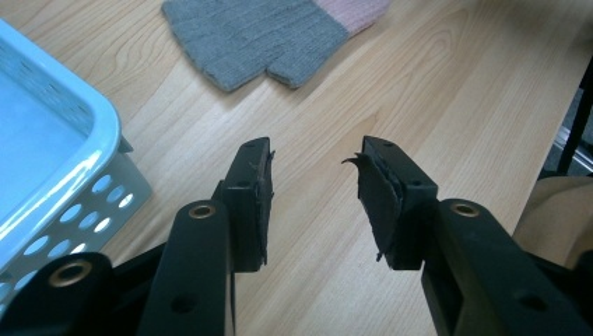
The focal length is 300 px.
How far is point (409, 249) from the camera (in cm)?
8.2
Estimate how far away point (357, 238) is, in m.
0.185
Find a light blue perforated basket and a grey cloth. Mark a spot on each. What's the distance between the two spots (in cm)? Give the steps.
Light blue perforated basket: pixel (74, 188), depth ~ 9.2 cm
Grey cloth: pixel (244, 38), depth ~ 21.9 cm
Gap in the image plane ~ 10.4 cm
Depth gap = 21.9 - 9.2 = 12.7 cm
Distance = sqrt(gap in the image plane**2 + depth gap**2) = sqrt(10.4**2 + 12.7**2) = 16.4 cm
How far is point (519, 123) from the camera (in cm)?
23.8
